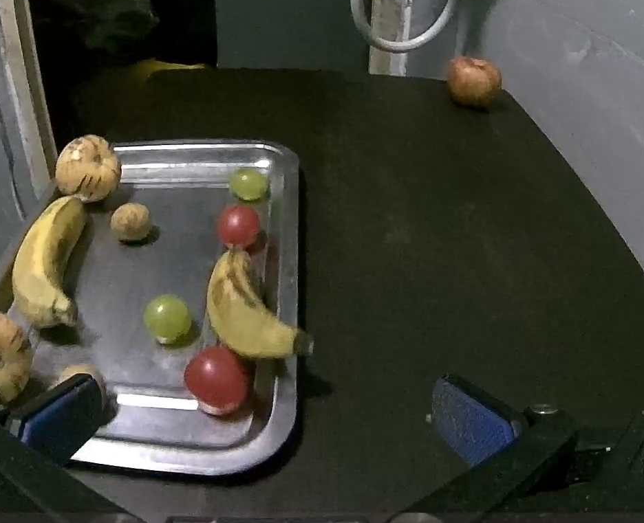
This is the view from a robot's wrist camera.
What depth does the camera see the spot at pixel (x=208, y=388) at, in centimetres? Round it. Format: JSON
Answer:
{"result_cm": 24}
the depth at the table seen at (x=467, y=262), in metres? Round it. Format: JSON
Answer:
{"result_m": 0.36}
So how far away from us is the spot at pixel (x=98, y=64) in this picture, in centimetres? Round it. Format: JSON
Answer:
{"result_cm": 163}
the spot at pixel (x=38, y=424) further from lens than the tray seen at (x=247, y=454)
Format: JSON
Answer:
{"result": false}
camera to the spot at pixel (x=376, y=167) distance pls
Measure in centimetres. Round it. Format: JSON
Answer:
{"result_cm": 45}
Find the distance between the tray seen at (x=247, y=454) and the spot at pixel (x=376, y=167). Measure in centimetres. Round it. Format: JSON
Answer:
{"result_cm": 30}
